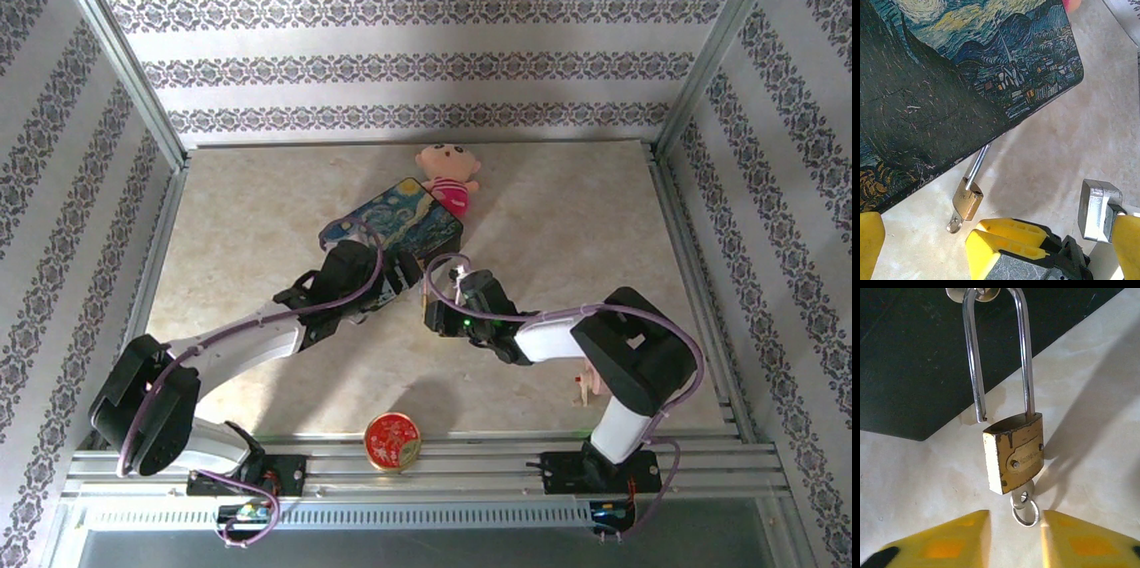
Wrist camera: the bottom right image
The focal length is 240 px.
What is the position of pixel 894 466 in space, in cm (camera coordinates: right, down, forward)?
(-8.5, 3.1, 19.9)

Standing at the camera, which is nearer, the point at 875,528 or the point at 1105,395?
the point at 1105,395

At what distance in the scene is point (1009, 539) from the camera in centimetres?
11.7

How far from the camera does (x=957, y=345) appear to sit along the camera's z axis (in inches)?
4.48

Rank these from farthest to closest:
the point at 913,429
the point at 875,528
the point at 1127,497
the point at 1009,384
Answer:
the point at 875,528
the point at 913,429
the point at 1009,384
the point at 1127,497

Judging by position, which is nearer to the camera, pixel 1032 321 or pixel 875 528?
pixel 1032 321

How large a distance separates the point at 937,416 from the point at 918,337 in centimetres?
6.1

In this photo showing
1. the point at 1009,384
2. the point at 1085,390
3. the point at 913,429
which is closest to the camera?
the point at 1085,390

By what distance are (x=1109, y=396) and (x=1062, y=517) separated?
5.6 centimetres

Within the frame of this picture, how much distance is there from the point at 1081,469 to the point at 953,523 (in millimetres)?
58

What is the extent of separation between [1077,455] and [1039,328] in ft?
0.211

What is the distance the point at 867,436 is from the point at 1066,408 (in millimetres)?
210

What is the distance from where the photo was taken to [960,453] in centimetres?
15.3

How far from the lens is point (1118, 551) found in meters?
0.060

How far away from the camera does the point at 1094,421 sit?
0.103 meters

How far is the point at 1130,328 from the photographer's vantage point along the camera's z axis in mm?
102

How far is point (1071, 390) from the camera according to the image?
0.373 feet

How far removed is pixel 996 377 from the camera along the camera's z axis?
13.9 cm

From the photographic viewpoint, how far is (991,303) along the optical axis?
3.92 inches

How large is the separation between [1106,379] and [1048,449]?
0.041 metres

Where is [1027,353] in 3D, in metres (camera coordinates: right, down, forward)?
(0.011, -0.029, 0.093)

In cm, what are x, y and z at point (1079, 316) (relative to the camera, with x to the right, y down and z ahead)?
(3.9, -5.5, 11.6)

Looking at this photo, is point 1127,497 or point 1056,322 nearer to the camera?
point 1127,497
